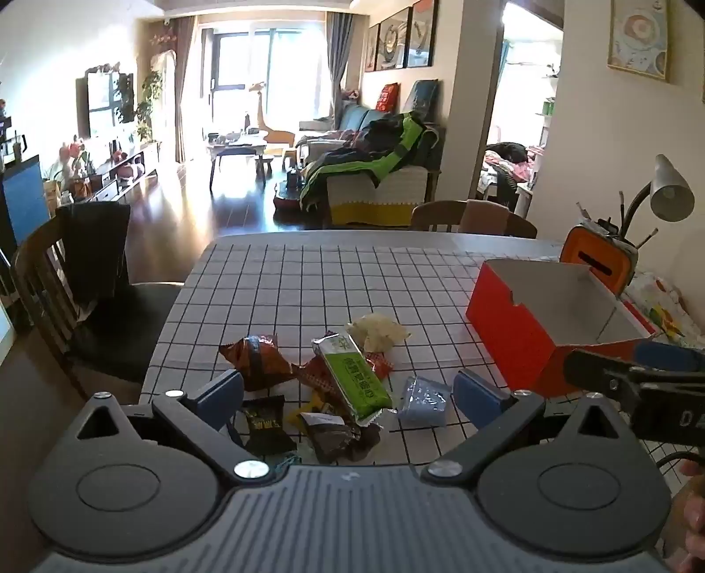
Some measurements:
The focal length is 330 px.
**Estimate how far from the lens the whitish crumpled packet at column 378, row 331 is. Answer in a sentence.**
Looking through the camera, the whitish crumpled packet at column 378, row 331 is about 45.2 centimeters away.

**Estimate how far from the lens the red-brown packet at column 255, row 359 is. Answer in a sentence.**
Looking through the camera, the red-brown packet at column 255, row 359 is about 36.7 centimeters away.

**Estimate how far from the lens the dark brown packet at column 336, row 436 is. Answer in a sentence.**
Looking through the camera, the dark brown packet at column 336, row 436 is about 31.3 centimeters away.

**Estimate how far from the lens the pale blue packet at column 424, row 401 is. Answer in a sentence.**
Looking through the camera, the pale blue packet at column 424, row 401 is about 38.0 centimeters away.

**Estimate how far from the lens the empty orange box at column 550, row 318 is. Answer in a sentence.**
Looking through the camera, the empty orange box at column 550, row 318 is about 57.0 centimeters away.

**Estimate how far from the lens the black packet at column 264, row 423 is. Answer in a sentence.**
Looking through the camera, the black packet at column 264, row 423 is about 32.2 centimeters away.

